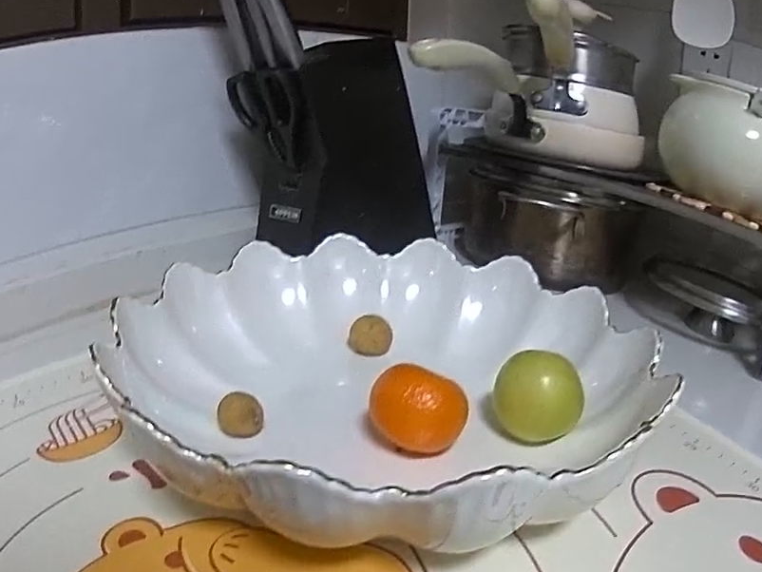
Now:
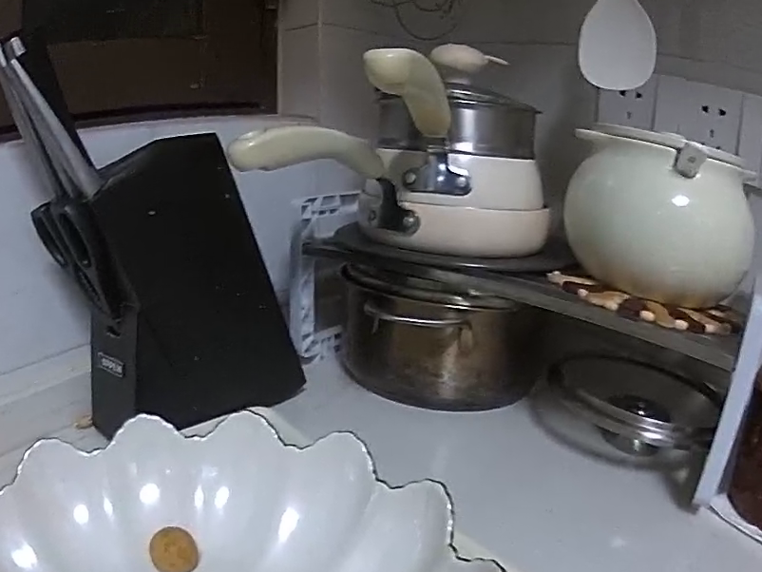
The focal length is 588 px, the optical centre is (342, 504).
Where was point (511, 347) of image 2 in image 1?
[612, 244]
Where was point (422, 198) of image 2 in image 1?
[546, 114]
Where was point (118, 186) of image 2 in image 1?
[316, 64]
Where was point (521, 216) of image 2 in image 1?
[623, 138]
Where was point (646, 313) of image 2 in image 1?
[726, 214]
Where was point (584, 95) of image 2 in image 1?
[672, 52]
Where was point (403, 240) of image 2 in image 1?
[528, 147]
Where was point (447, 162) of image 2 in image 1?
[567, 88]
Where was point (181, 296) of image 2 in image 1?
[357, 160]
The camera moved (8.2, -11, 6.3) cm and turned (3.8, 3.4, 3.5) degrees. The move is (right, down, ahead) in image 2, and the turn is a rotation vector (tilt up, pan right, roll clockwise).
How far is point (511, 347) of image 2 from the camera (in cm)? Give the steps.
Same point in image 1: (612, 244)
Lens distortion: too large to triangulate
Estimated depth ≈ 47.3 cm
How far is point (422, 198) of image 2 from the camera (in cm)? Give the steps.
Same point in image 1: (546, 114)
Lens distortion: too large to triangulate
Estimated depth ≈ 41.7 cm
